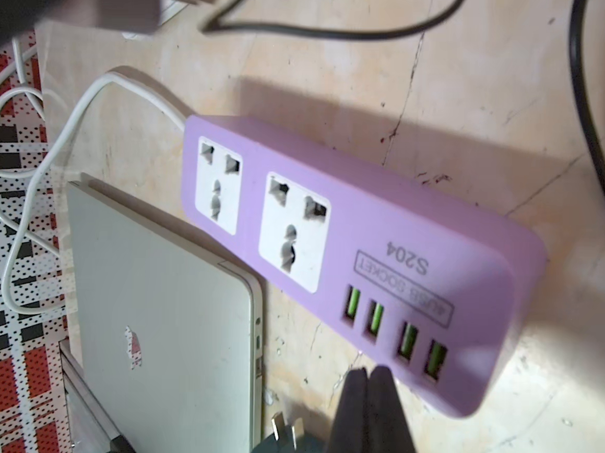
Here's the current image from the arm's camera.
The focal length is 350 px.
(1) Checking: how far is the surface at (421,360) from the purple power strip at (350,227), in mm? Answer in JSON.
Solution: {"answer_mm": 42}
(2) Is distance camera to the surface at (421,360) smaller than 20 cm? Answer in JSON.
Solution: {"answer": true}
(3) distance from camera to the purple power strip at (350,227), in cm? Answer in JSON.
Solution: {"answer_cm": 11.0}
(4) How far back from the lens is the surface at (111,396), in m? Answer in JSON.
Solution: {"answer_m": 0.407}
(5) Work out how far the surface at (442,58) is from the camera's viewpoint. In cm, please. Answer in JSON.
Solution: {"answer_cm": 10.8}
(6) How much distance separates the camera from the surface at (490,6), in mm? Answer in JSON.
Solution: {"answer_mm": 94}
